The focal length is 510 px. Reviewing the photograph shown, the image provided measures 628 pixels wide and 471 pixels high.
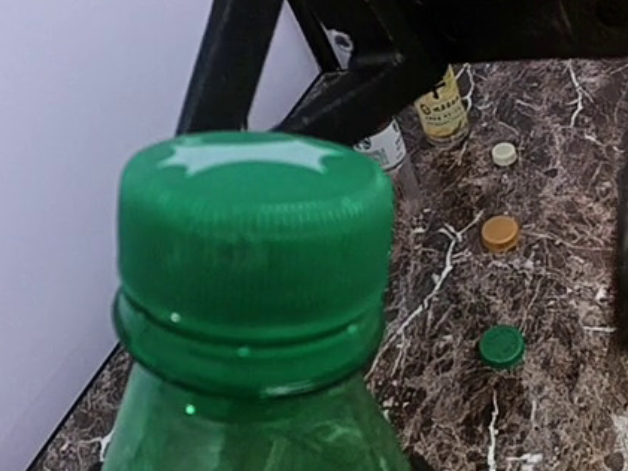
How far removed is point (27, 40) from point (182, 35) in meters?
0.259

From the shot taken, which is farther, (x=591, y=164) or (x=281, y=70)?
(x=281, y=70)

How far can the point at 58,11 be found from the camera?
1.813ft

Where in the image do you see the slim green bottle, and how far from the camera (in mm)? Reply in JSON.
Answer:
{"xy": [252, 465], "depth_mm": 55}

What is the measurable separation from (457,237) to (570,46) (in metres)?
0.454

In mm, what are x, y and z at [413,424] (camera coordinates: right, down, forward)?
(88, 160, 413)

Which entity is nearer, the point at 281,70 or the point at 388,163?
the point at 388,163

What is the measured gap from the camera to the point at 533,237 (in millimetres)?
497

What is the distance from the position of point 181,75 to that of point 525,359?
0.605 m

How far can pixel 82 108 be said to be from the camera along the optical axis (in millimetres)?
597

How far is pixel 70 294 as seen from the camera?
23.71 inches

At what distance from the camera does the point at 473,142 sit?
0.641 m

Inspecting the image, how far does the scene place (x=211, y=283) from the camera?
1.79 inches

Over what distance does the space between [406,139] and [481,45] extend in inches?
23.67

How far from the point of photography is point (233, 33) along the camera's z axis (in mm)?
83

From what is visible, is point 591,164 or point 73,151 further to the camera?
point 73,151

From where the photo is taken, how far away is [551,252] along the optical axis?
0.475 meters

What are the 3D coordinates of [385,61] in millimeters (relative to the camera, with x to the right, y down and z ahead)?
(17, -40, 115)
